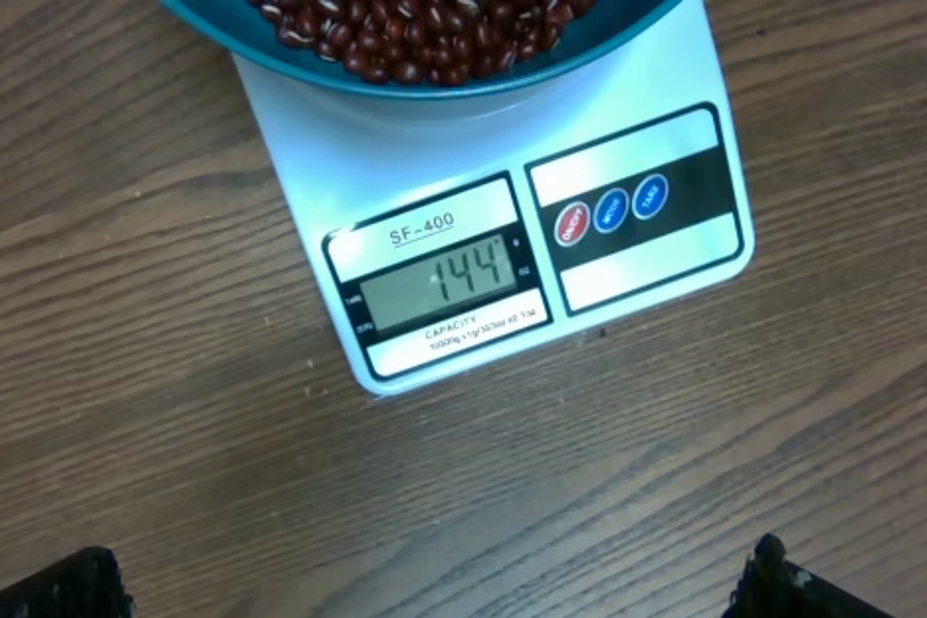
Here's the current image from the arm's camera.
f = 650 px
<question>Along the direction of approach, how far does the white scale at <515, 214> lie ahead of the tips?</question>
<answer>15.1 centimetres</answer>
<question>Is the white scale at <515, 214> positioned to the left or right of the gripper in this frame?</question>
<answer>Right</answer>
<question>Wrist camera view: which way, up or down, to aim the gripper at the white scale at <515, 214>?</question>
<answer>Up</answer>
